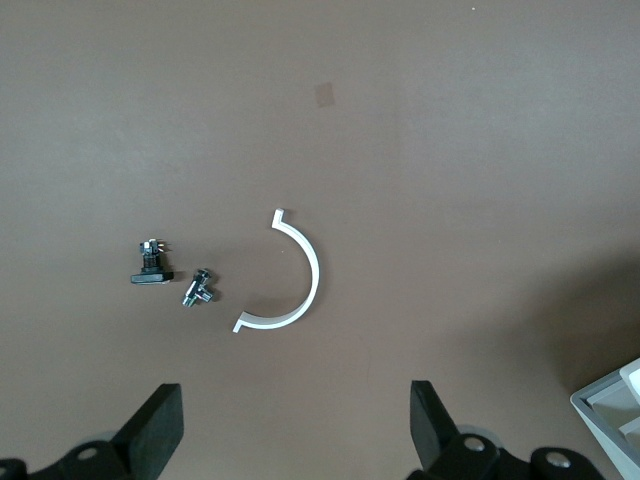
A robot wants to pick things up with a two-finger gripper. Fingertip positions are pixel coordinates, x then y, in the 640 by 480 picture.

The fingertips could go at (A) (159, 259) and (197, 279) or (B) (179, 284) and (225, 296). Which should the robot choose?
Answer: B

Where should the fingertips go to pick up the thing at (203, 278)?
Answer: [[186, 282], [220, 299]]

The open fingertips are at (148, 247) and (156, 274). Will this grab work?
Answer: No

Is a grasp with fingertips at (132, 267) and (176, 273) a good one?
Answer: Yes

